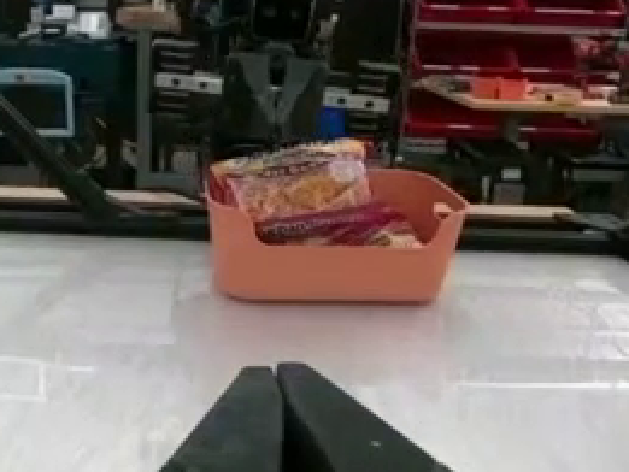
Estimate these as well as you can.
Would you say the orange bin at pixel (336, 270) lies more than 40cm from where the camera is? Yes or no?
yes
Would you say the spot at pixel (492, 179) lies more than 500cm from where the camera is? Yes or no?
no
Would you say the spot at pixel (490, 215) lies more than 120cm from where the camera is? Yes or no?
no
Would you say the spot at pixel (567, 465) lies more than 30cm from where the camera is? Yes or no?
yes
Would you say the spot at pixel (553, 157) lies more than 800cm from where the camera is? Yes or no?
no
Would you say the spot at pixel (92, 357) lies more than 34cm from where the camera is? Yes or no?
yes
